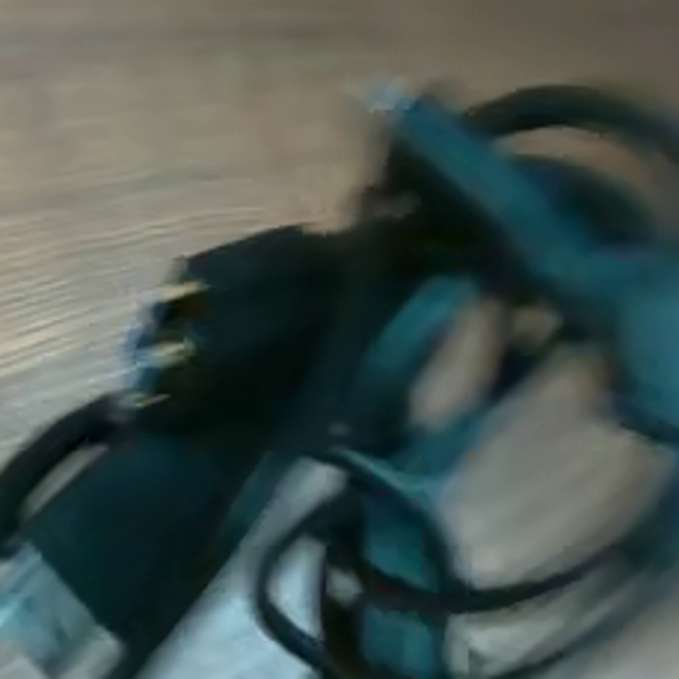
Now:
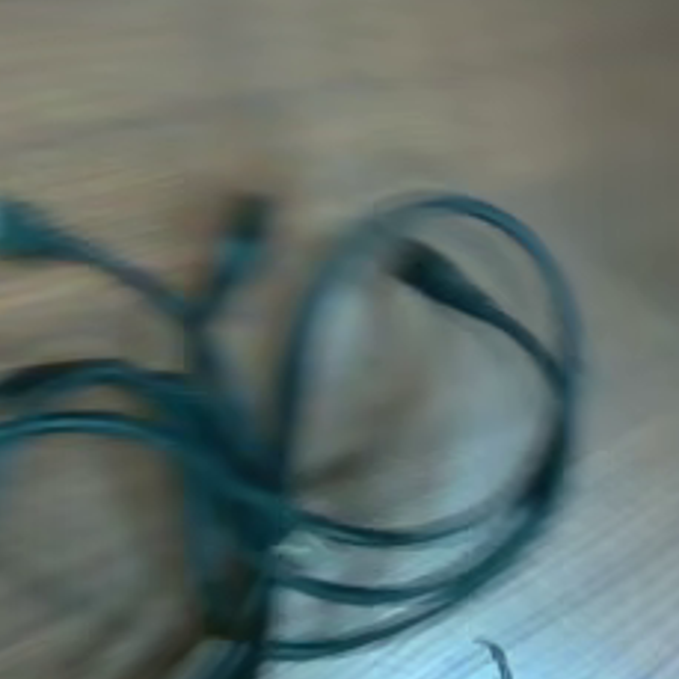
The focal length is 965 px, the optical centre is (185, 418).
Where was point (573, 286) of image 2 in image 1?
hidden
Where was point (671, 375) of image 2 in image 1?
[510, 447]
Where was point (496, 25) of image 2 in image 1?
[320, 114]
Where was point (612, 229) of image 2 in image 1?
hidden
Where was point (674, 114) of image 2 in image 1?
hidden
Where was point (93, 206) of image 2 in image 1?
out of view
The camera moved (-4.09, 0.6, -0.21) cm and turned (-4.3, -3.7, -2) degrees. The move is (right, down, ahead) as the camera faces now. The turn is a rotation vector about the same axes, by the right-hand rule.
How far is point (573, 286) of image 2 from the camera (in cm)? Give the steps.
Same point in image 1: hidden, so can't triangulate
Estimated depth ≈ 39.7 cm
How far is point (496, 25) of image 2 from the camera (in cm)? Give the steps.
Same point in image 1: (320, 114)
Lens distortion: small
With the camera's turn undone = (320, 114) rotated by (4.3, 3.7, 2) degrees = (401, 34)
Parallax in x = 401 - 496 = -95 px
Pixels from centre = 401 - 185 = 216 px
Depth = (focal length × move right - pixels from centre × move ahead) / parallax = (965 × (-4.09) - 216 × (-0.21)) / (-95) = (-3946.85 - (-45.36)) / (-95) = -3901.49 / (-95) = 41.1 cm
